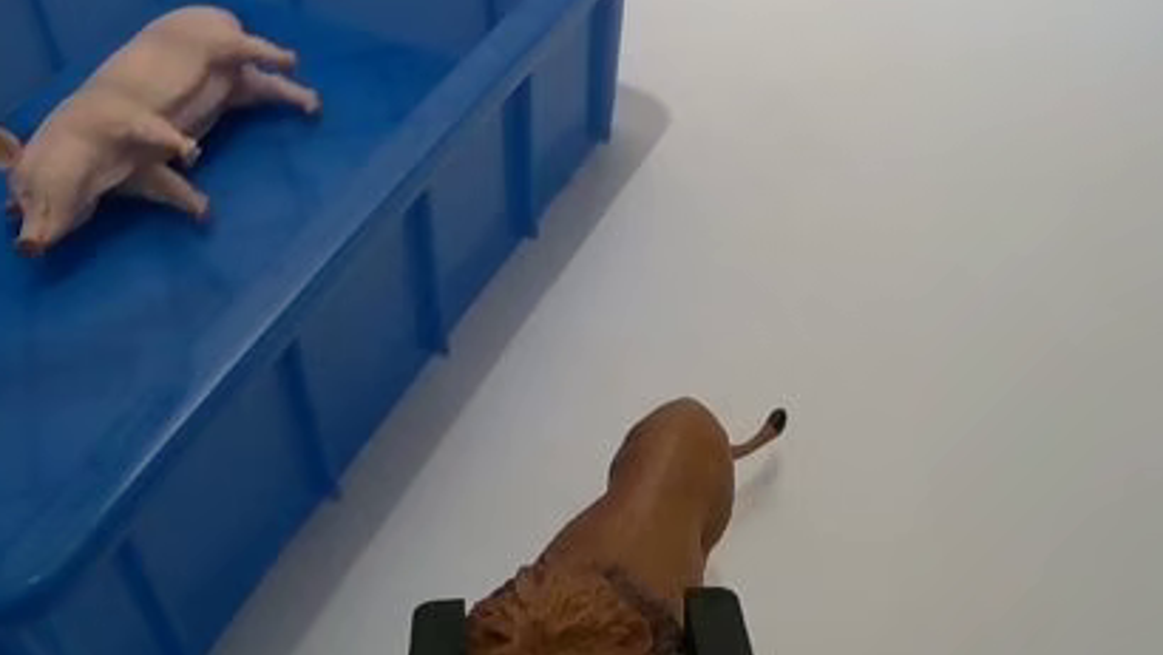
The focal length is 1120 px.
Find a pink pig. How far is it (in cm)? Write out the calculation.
Location: (143, 109)
Edges: (20, 219), (286, 51)
Span in pixels = sqrt((286 - 20)**2 + (219 - 51)**2) = 315 px
Actual span ~ 8.9 cm
Distance from the camera = focal length * actual span / span in pixels = 1120 * 8.9 / 315 = 31.6 cm
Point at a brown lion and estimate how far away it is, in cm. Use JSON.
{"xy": [580, 639], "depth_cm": 16.2}
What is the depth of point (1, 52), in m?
0.316
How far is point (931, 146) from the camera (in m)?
0.330
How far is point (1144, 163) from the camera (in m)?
0.326
